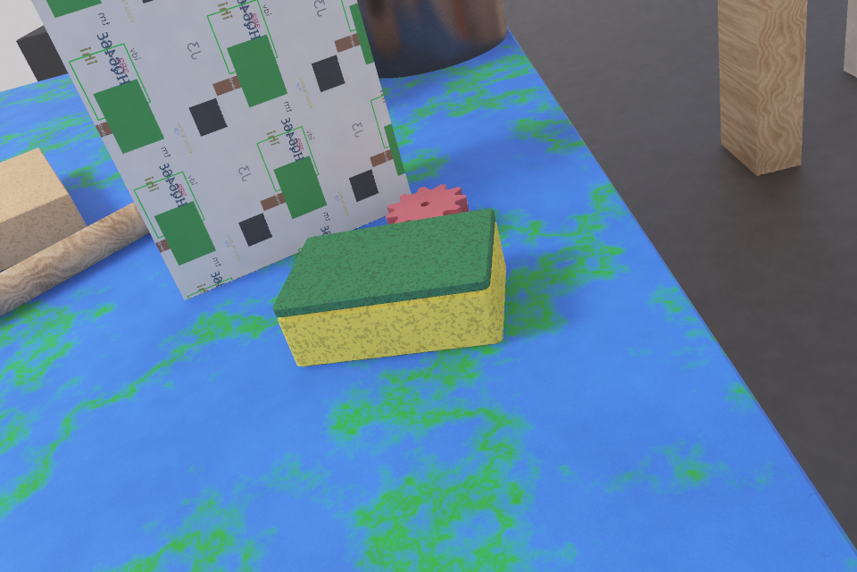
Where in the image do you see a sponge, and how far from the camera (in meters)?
(395, 290), 0.315 meters

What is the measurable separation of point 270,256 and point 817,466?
1.01 meters

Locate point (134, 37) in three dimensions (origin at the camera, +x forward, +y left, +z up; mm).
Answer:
(365, 149, 126)

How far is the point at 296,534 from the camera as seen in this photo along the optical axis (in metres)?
0.26

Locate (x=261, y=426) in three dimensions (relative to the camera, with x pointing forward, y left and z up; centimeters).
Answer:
(31.8, 7.4, -6.2)

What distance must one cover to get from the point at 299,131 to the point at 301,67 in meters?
0.04

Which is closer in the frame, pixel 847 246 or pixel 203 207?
pixel 203 207

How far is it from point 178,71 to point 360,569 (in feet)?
0.89

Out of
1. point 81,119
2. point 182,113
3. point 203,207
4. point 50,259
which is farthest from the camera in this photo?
point 81,119

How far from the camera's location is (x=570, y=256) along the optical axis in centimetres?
37.3

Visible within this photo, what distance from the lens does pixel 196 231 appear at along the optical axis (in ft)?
1.37

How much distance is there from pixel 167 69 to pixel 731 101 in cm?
184.5

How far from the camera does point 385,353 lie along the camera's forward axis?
335 millimetres

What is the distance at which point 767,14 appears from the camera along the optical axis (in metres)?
1.66

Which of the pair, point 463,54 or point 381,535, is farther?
point 463,54

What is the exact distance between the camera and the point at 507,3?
4.16 metres

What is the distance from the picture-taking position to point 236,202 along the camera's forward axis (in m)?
0.42

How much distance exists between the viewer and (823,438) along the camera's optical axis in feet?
3.77
